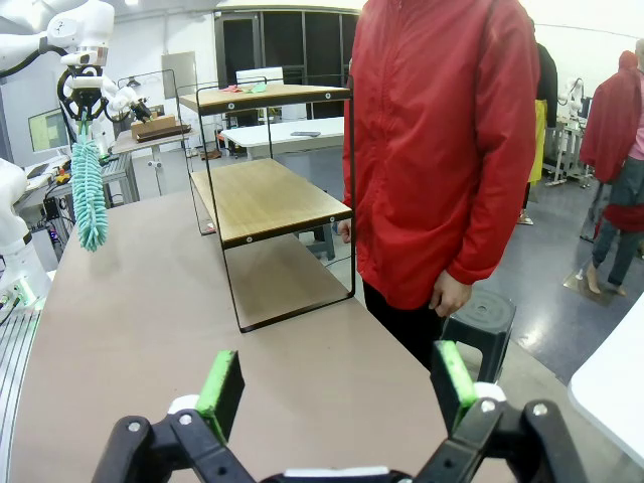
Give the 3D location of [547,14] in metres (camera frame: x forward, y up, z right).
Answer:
(4.153, 3.865, 3.691)

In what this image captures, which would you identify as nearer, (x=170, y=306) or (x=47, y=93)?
(x=170, y=306)

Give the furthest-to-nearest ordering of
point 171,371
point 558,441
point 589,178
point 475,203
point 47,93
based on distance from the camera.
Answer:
1. point 47,93
2. point 589,178
3. point 475,203
4. point 171,371
5. point 558,441

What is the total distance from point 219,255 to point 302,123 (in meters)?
1.921

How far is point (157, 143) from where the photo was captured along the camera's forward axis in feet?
6.814

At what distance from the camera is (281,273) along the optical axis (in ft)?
2.303

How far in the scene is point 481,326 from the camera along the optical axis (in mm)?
1142

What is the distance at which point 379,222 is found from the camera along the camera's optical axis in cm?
69.7

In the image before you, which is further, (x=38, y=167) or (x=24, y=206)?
(x=38, y=167)

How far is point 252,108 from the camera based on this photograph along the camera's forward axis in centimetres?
40.9

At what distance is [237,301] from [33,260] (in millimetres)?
734

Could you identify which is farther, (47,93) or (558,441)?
(47,93)

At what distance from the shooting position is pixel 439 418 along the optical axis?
39.3 centimetres

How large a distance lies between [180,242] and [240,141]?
137.7cm

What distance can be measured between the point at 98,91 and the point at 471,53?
85.4 centimetres

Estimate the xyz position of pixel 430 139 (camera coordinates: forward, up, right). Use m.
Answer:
(0.552, 0.182, 0.176)

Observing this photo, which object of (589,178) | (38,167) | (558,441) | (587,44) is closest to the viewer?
(558,441)

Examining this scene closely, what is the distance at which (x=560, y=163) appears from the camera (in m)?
3.666

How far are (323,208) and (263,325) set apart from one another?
20.7 centimetres

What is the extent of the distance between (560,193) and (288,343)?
380.4 cm

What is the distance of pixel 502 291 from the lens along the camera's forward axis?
1.876 meters

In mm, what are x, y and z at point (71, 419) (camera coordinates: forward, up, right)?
(379, -234, -348)

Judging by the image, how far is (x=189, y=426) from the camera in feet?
0.297
